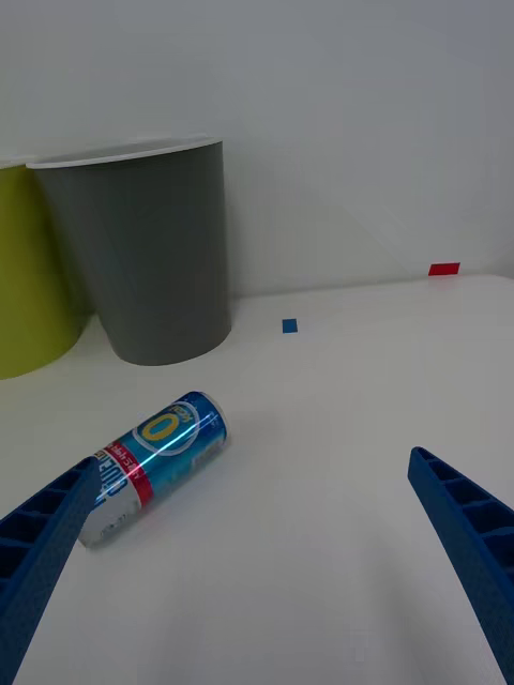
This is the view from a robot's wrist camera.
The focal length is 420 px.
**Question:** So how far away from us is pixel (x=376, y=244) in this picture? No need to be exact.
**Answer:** 61 cm.

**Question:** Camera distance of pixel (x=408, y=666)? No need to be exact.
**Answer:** 21 cm.

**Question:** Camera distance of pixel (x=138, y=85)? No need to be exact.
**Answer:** 51 cm.

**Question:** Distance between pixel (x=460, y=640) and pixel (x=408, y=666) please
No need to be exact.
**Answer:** 3 cm.

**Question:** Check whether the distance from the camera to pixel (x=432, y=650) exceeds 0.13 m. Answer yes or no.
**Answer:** Yes.

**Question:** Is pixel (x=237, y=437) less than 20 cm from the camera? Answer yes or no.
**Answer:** No.

